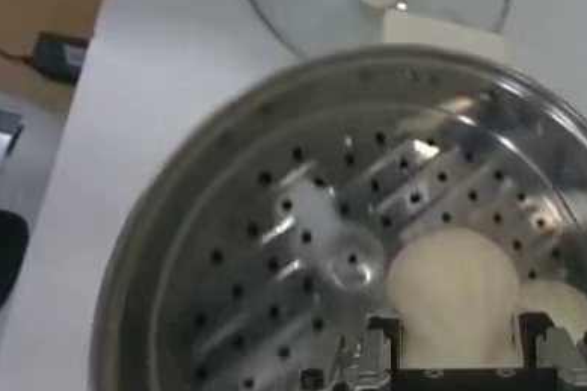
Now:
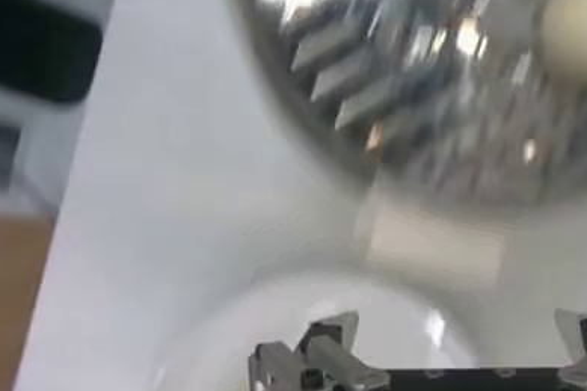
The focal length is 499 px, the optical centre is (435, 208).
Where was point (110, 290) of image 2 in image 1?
out of view
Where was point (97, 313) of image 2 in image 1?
out of view
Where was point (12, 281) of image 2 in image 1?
out of view
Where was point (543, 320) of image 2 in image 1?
out of view
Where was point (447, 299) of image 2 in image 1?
out of view
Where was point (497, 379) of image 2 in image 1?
on the gripper
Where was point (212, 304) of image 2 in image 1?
out of view
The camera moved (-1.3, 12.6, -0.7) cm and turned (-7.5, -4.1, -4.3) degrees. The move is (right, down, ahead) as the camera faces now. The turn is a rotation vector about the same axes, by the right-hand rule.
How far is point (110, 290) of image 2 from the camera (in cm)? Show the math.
Match in image 1: out of view, so can't triangulate
Depth by eye ≈ 42.0 cm
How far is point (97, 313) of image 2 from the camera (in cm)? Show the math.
Match in image 1: out of view, so can't triangulate
Depth by eye ≈ 41.7 cm
